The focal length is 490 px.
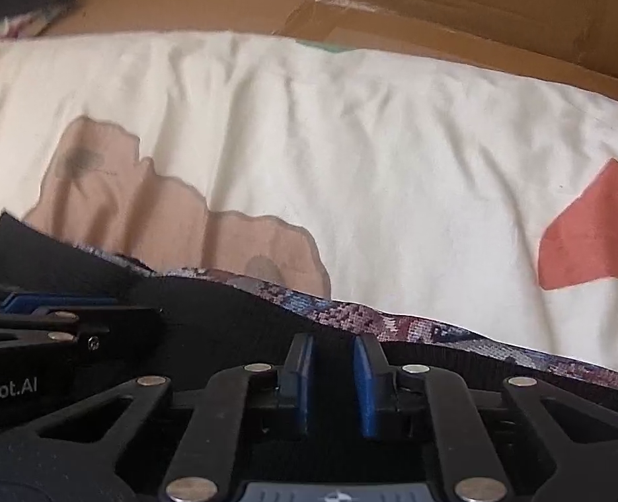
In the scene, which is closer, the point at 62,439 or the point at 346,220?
the point at 62,439

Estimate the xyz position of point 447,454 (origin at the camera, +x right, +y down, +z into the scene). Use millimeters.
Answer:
(19, 29, 64)

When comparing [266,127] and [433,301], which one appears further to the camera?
[266,127]

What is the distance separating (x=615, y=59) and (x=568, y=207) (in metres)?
0.137

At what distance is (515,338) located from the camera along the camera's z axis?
0.607 ft

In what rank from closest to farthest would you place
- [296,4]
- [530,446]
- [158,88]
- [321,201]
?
[530,446], [321,201], [158,88], [296,4]

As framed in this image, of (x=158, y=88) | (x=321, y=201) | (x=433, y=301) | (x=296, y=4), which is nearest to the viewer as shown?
(x=433, y=301)

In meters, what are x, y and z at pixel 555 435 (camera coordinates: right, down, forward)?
(0.038, 0.029, 0.066)

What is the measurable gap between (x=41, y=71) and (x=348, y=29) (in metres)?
0.244

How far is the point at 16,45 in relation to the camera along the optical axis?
36.4 centimetres

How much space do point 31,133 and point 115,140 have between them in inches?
3.12

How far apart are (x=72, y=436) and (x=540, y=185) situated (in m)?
0.225

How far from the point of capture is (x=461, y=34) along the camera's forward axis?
31.4 cm

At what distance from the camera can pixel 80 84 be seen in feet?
1.019

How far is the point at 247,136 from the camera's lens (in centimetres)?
26.3

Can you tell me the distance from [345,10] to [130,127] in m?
0.188

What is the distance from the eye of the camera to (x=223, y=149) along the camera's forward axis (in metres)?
0.257

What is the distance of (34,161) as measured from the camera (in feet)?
0.901

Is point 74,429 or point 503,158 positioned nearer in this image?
point 74,429

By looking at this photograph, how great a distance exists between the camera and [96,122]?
0.281 metres

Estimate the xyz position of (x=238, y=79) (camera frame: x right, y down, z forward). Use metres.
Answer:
(-0.044, -0.105, 0.289)

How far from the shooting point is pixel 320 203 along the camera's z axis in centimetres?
23.4
